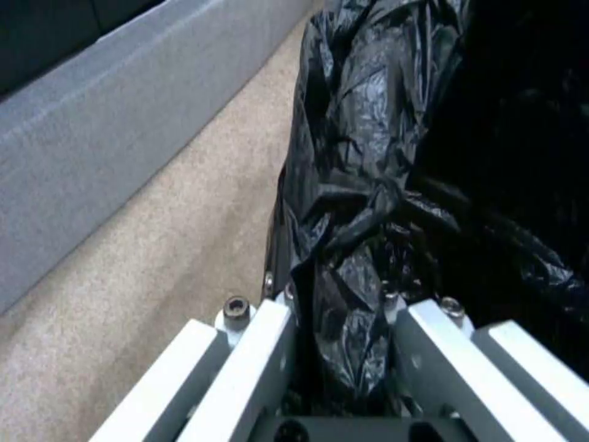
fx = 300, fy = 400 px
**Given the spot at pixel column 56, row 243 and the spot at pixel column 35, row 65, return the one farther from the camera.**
the spot at pixel column 56, row 243

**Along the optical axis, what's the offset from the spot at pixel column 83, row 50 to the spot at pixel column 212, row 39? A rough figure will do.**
about 0.15 meters

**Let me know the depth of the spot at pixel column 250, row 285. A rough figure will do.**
about 0.45 meters

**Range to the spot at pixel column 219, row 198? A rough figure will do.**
about 0.52 meters

